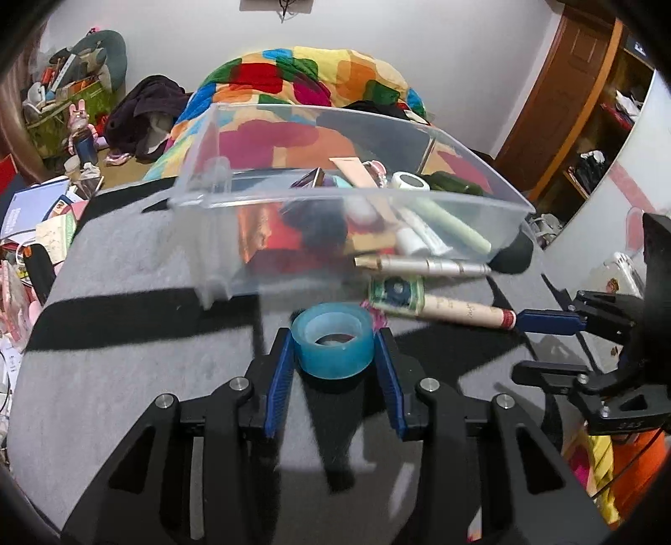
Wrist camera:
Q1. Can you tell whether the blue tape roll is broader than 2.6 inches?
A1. no

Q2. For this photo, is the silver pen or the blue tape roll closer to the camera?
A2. I'd say the blue tape roll.

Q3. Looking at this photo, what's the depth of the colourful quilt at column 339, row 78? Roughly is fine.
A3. About 26 inches from the camera.

